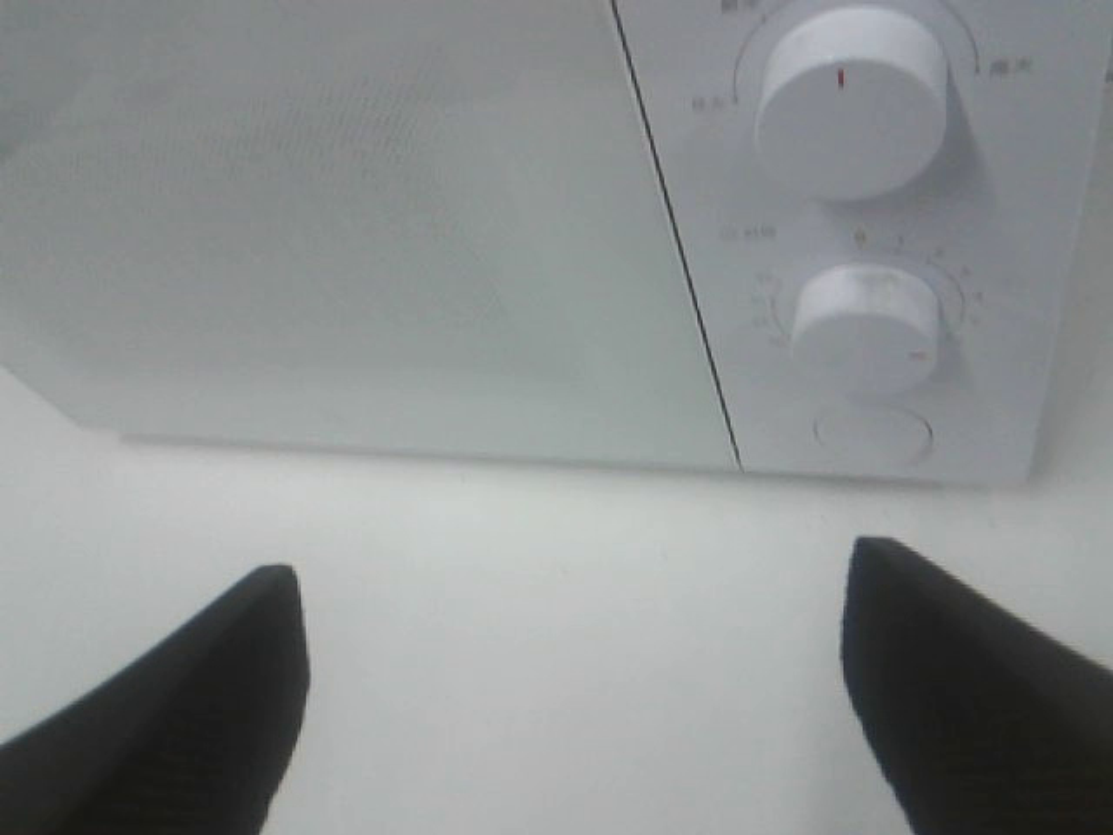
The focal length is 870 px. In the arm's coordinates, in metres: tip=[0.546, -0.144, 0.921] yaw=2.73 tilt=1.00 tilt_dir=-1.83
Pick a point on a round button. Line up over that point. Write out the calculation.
Round button: pixel (870, 434)
Going straight down, the gripper lands at: (680, 823)
Error right in the image ≈ 0.075 m
Error up in the image ≈ 0.106 m
Image right, in the arm's axes = (cos(yaw), sin(yaw)) = (cos(2.73), sin(2.73)) = (-0.916, 0.400)
Image up, in the arm's axes = (-sin(yaw), cos(yaw)) = (-0.400, -0.916)
Move = error right * image right + error up * image up = 0.075 * (-0.916, 0.400) + 0.106 * (-0.400, -0.916) = (-0.111, -0.067) m
New position = tip + move = (0.546, -0.144) + (-0.111, -0.067) = (0.435, -0.211) m
Distance to move = sqrt((-0.111)^2 + (-0.067)^2) = 0.130 m
Lined up to begin with (within 0.02 m)? 0.130 >= 0.02, so no
